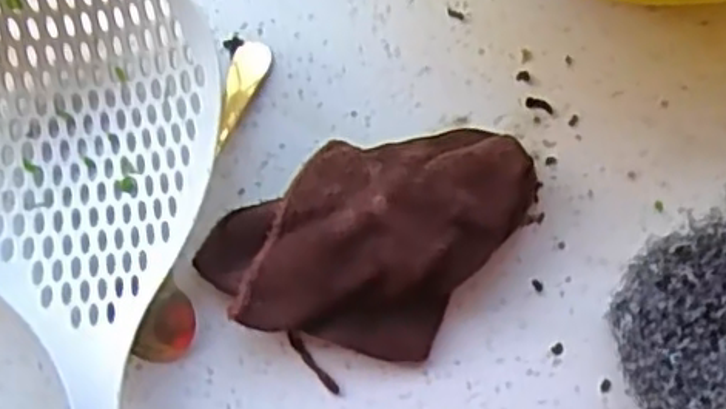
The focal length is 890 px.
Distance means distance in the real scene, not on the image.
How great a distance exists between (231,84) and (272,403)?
0.15 metres

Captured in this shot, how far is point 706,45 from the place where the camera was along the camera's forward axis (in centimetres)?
43.4

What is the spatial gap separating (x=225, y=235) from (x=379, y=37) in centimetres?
12.2

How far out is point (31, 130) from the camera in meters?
0.43

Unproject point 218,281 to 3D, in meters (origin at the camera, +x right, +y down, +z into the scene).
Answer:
(-0.068, 0.036, 0.423)

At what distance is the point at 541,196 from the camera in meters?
0.42

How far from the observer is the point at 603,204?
16.70 inches

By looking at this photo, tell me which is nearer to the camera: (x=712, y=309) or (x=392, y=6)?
(x=712, y=309)

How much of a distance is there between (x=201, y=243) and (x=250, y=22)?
4.35 inches

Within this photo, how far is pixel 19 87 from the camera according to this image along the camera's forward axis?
16.96 inches

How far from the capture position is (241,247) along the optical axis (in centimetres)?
42.4

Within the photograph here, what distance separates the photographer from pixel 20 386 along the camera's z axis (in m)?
0.43

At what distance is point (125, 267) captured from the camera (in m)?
0.41

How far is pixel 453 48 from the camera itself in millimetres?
435

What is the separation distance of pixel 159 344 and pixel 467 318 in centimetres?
14.6

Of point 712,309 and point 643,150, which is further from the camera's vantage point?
point 643,150

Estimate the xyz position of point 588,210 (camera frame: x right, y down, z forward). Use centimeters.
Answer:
(10.8, 0.3, 42.4)

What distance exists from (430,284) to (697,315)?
0.384ft

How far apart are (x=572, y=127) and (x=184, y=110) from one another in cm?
18.5

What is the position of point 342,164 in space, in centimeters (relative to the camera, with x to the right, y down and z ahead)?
(-0.9, -1.8, 39.2)

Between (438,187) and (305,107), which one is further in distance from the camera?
(305,107)
